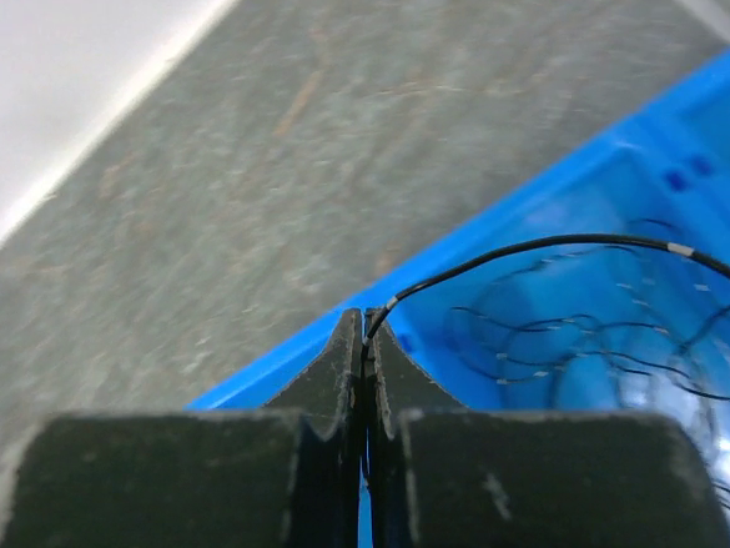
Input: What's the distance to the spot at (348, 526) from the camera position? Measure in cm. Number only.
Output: 7
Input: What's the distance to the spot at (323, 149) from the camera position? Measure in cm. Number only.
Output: 42
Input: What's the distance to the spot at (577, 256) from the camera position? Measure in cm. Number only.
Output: 32
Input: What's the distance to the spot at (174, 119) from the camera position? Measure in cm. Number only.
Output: 51
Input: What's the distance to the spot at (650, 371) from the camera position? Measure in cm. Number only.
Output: 29
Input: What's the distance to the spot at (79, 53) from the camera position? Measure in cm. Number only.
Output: 50
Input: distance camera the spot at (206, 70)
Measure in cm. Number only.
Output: 50
